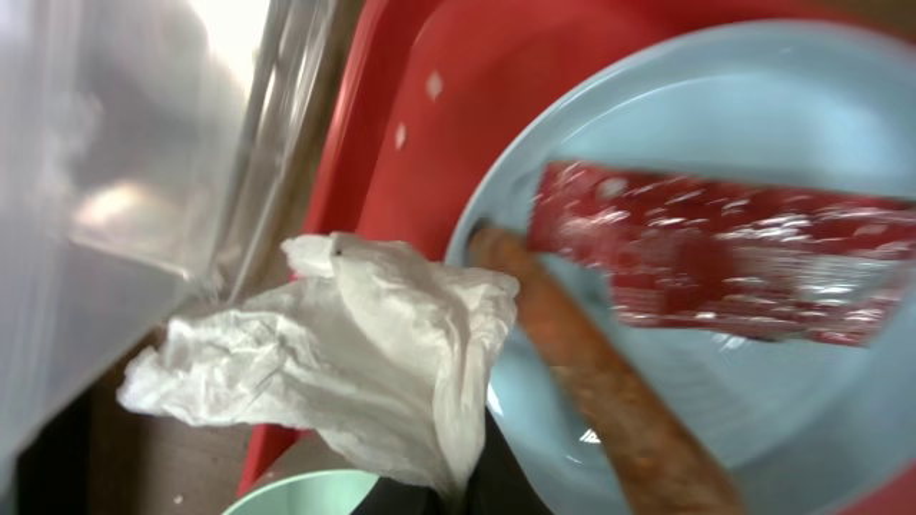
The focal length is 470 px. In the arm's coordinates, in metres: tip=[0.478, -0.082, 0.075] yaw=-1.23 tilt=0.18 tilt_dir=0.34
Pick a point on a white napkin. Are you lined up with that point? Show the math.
White napkin: pixel (351, 356)
Where the gripper would land: (456, 307)
Offset right in the image ≈ -0.019 m
Offset up in the image ≈ 0.018 m, ignoring height (the point only appears below the landing spot because of the viewpoint)
Image right, in the arm's axes = (cos(yaw), sin(yaw)) = (cos(-1.23), sin(-1.23)) = (0.334, -0.942)
Image up, in the arm's axes = (-sin(yaw), cos(yaw)) = (0.942, 0.334)
Move = offset right × image right + offset up × image up = -0.019 × (0.334, -0.942) + 0.018 × (0.942, 0.334) = (0.011, 0.024) m
New position = tip + move = (0.478, -0.082) + (0.011, 0.024) = (0.489, -0.058) m
Distance to move = √(0.011² + 0.024²) = 0.026 m
Lined up (within 0.02 m)? 0.026 ≥ 0.02, so no
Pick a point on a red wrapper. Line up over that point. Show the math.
Red wrapper: pixel (746, 259)
Where the gripper would land: (456, 307)
Offset right in the image ≈ 0.091 m
Offset up in the image ≈ 0.020 m
Image right, in the arm's axes = (cos(yaw), sin(yaw)) = (cos(-1.23), sin(-1.23)) = (0.334, -0.942)
Image up, in the arm's axes = (-sin(yaw), cos(yaw)) = (0.942, 0.334)
Move = offset right × image right + offset up × image up = 0.091 × (0.334, -0.942) + 0.020 × (0.942, 0.334) = (0.049, -0.079) m
New position = tip + move = (0.478, -0.082) + (0.049, -0.079) = (0.527, -0.161) m
Distance to move = √(0.049² + (-0.079)²) = 0.093 m
Lined up already (within 0.02 m)? 0.093 ≥ 0.02, so no
